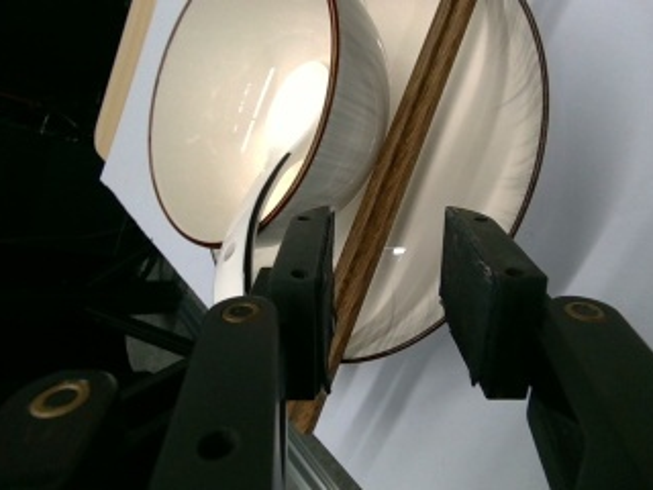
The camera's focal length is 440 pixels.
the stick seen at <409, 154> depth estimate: 6.2 in
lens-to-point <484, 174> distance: 6.5 in
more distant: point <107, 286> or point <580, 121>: point <107, 286>
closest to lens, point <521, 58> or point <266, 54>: point <521, 58>
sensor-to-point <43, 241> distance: 47.4 in
